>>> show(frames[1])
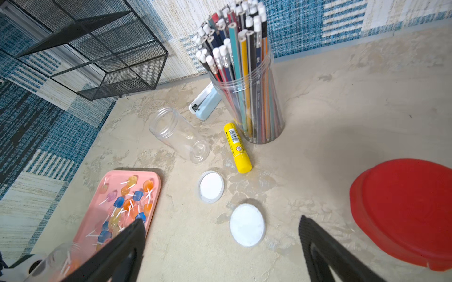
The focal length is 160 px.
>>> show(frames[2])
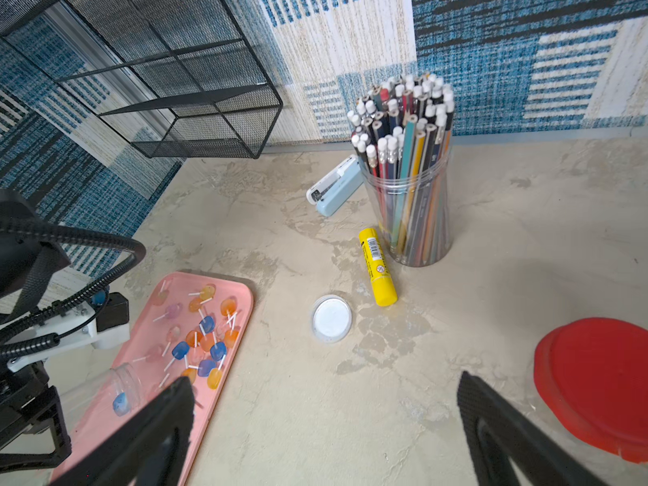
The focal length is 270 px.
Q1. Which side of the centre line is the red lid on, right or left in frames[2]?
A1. right

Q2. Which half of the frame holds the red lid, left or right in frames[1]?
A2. right

